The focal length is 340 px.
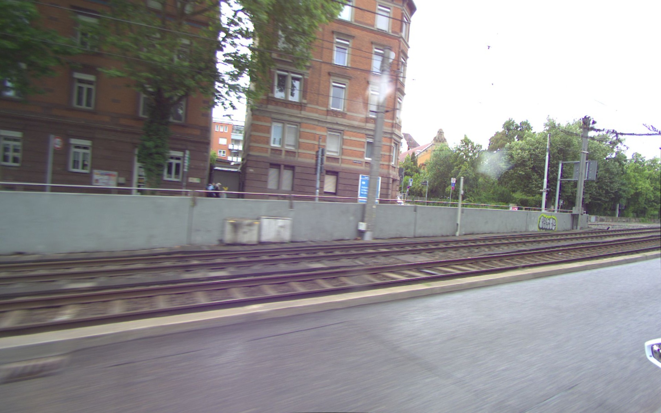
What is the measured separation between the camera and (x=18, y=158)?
23.5 m

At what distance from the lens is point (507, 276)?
7.35 metres

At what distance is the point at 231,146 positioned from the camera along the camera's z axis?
3103 inches

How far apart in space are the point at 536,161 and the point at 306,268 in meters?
46.9

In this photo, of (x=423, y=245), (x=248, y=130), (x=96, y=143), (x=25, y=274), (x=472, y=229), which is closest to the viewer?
(x=25, y=274)

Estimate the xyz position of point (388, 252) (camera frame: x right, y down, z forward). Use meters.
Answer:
(1.79, 1.34, 10.94)

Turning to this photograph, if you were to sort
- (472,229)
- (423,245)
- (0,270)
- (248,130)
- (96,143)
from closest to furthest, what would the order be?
(0,270), (423,245), (472,229), (96,143), (248,130)

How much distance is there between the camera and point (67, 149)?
2078cm

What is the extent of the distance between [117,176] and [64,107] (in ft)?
15.6

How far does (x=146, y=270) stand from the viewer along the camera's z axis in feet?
24.9

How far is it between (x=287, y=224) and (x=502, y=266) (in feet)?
23.3

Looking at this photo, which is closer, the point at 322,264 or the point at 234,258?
the point at 322,264

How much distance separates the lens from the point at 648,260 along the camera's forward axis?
10.5 meters

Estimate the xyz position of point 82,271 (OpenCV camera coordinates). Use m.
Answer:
(-5.21, 1.25, 7.06)

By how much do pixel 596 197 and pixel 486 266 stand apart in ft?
191

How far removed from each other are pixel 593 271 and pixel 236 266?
881 centimetres

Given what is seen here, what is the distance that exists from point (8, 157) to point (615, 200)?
80271mm

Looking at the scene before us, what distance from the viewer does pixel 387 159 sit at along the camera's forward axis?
27.9 meters

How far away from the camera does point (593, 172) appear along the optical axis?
158 feet

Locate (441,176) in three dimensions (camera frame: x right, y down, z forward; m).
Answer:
(16.94, -4.93, 52.73)

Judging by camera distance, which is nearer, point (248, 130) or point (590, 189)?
point (248, 130)

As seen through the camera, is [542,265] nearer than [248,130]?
Yes

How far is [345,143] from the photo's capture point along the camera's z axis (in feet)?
87.6
